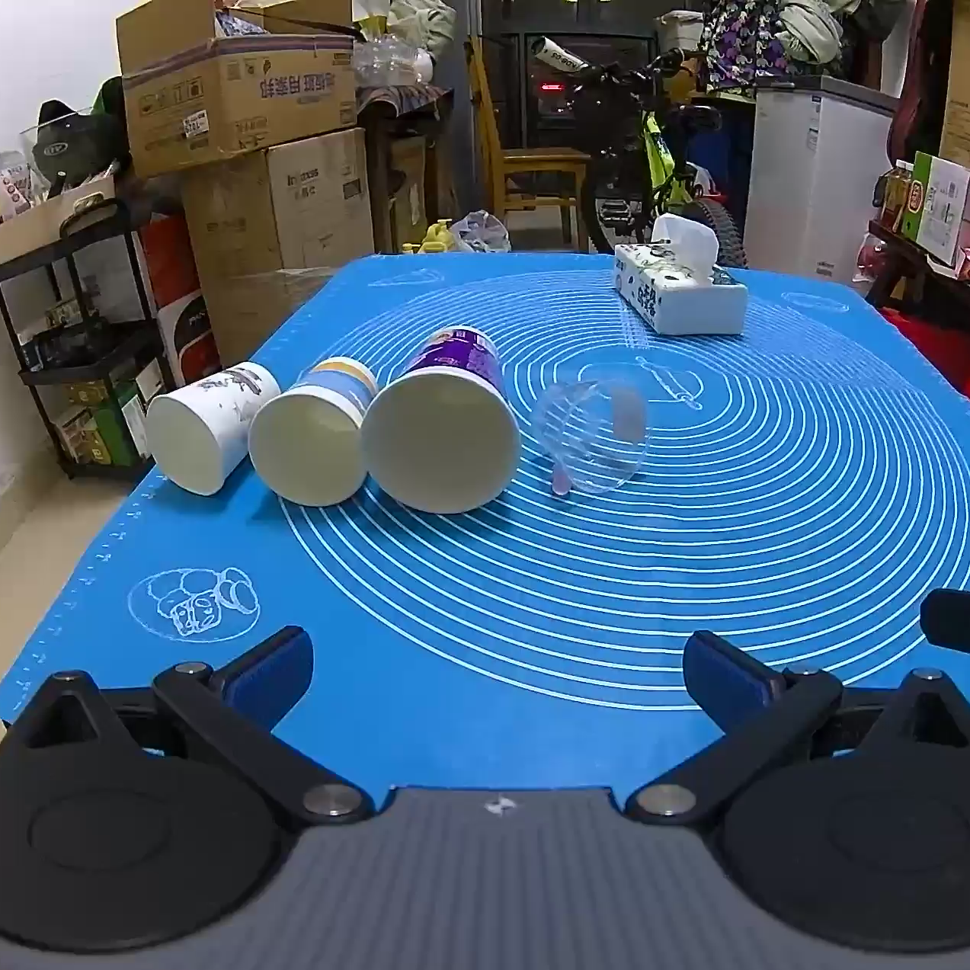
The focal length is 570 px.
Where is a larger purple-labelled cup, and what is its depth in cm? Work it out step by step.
Pixel: (443, 434)
Opposite edges: (362, 446), (508, 405)
Apparent size = √((508 - 362)² + (446 - 405)²) = 152 px
Real size ≈ 7.8 cm
Depth = focal length · real size / apparent size = 570 · 7.8 / 152 = 29.2 cm
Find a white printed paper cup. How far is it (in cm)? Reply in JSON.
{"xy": [207, 426], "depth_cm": 29.8}
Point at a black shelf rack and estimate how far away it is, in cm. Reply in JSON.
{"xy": [81, 343], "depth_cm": 88.0}
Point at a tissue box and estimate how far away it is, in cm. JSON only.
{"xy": [680, 293], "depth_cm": 45.8}
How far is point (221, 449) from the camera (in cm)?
30.4
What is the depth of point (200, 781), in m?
0.057
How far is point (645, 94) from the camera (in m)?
1.268
